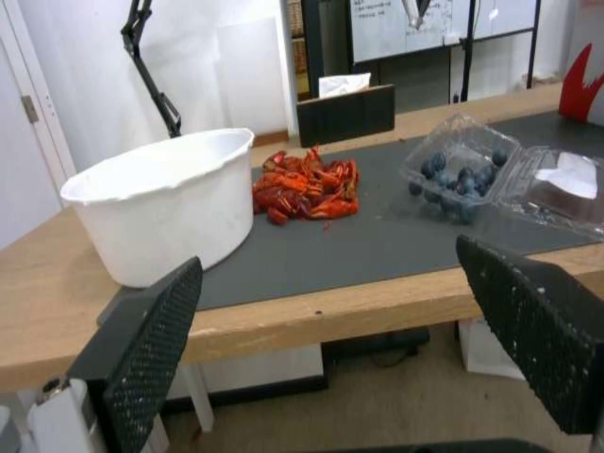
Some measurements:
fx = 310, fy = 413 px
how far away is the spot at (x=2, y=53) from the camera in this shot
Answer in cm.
63.7
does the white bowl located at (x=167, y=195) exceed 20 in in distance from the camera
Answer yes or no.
no
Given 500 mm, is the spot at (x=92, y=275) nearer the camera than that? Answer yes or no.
yes
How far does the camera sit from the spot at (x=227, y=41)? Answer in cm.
78.7
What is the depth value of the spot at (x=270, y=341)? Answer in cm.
27.9
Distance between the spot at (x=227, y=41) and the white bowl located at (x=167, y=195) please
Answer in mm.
616
